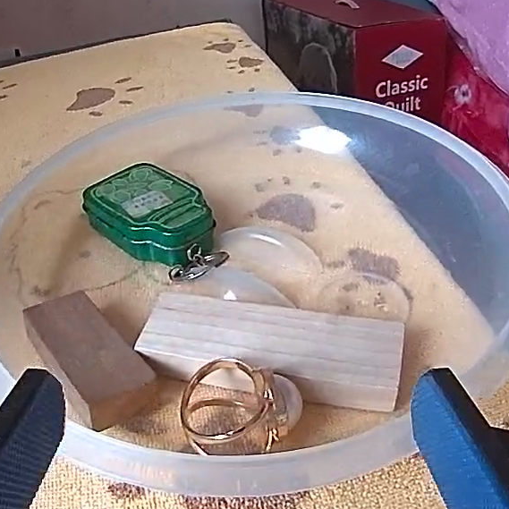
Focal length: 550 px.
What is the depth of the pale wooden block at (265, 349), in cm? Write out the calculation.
Actual size ≈ 8.9 cm
Edge pixels: (141, 332), (401, 368)
Size in pixels = √((401 − 141)² + (368 − 332)²) = 262 px
Depth = focal length × actual size / size in pixels = 550 × 8.9 / 262 = 18.7 cm
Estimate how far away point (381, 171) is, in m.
0.285
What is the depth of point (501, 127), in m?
1.167
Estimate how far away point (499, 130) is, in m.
1.173
